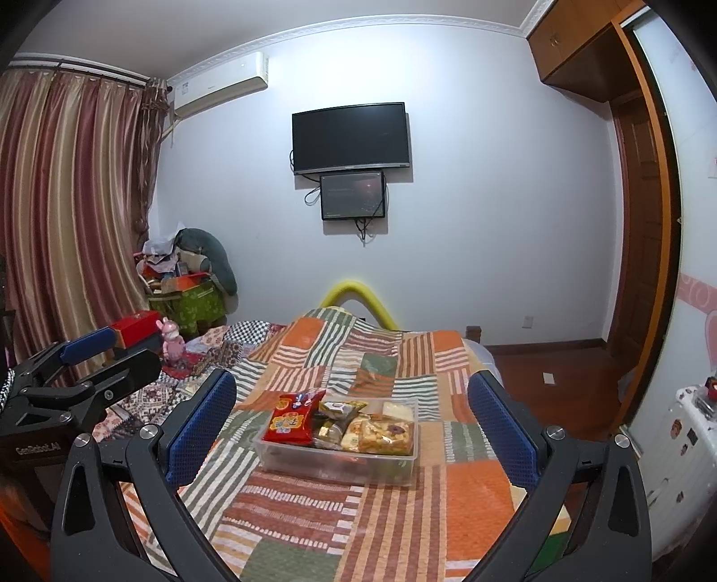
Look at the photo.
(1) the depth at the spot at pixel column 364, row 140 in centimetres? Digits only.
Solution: 149
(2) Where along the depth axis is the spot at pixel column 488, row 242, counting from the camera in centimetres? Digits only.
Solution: 160
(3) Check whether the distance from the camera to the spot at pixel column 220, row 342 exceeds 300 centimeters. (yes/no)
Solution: No.
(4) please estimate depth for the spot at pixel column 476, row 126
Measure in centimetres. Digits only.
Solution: 140
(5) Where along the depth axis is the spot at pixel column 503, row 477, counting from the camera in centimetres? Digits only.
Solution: 31
